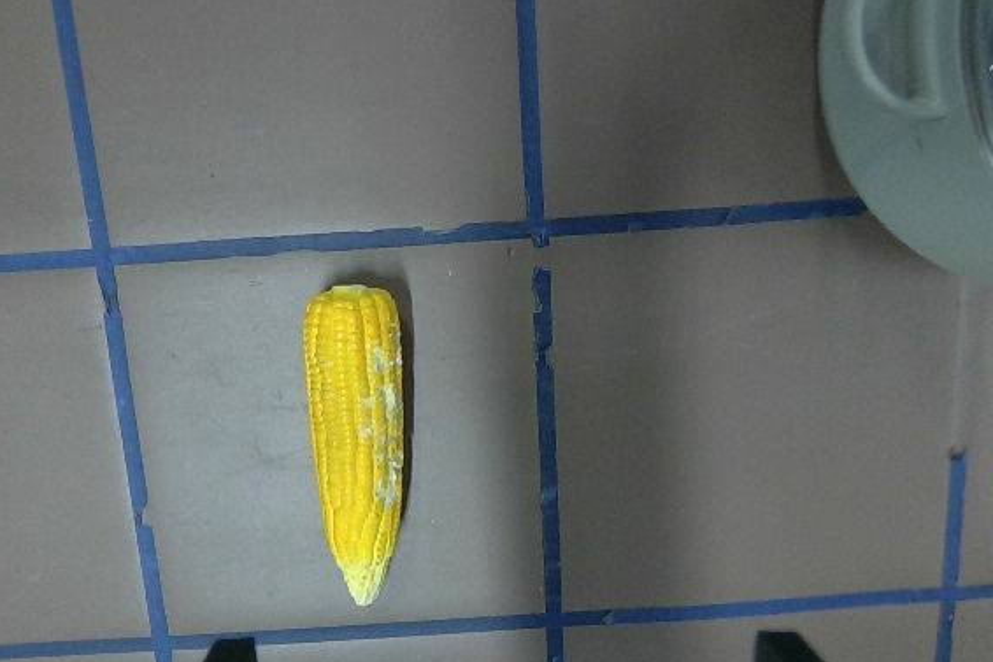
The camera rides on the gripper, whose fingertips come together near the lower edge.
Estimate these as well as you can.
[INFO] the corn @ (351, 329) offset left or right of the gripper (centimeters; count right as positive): -6
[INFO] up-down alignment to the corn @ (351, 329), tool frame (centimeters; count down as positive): -5
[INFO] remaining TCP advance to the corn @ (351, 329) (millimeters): 255
